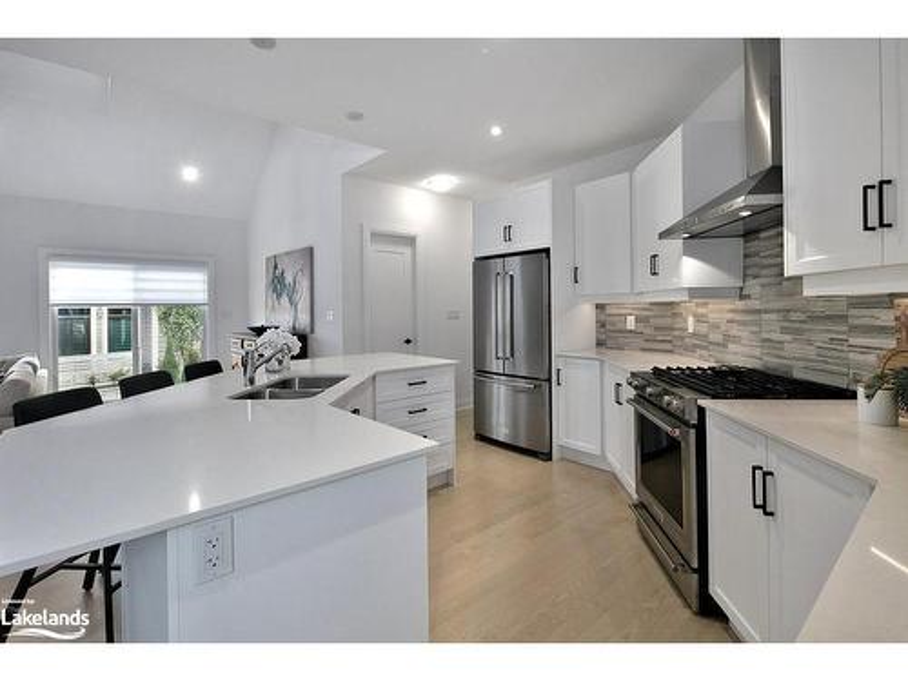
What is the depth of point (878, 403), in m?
1.377
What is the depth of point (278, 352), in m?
2.695
